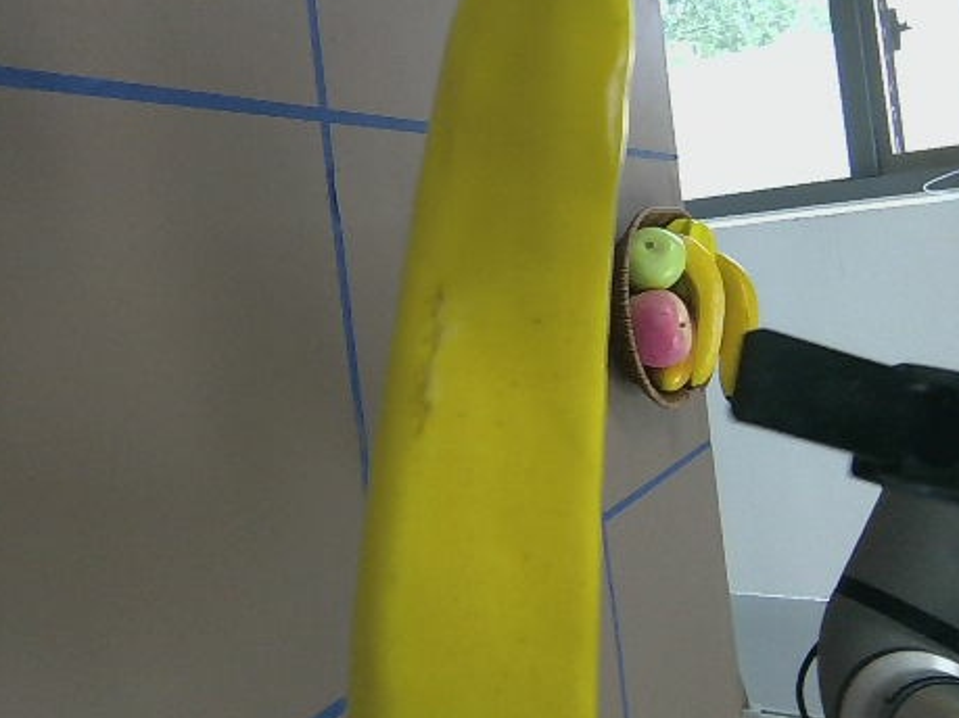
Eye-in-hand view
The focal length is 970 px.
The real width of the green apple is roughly 6.5 centimetres.
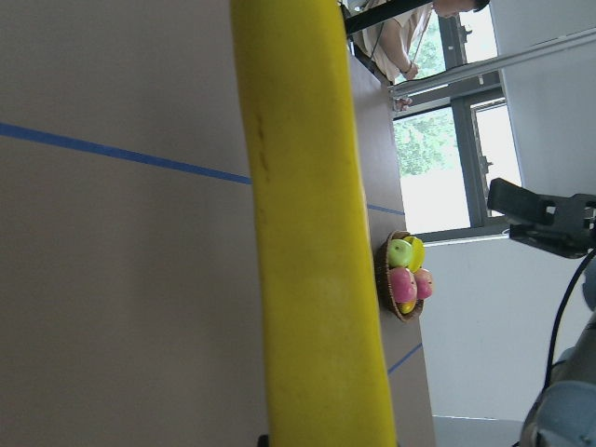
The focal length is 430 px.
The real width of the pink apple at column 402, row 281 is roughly 5.7 centimetres.
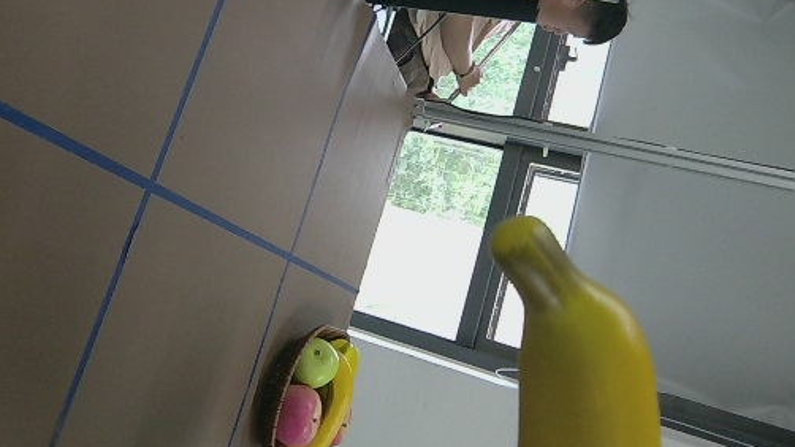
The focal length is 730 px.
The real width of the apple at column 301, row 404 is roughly 5.8 centimetres.
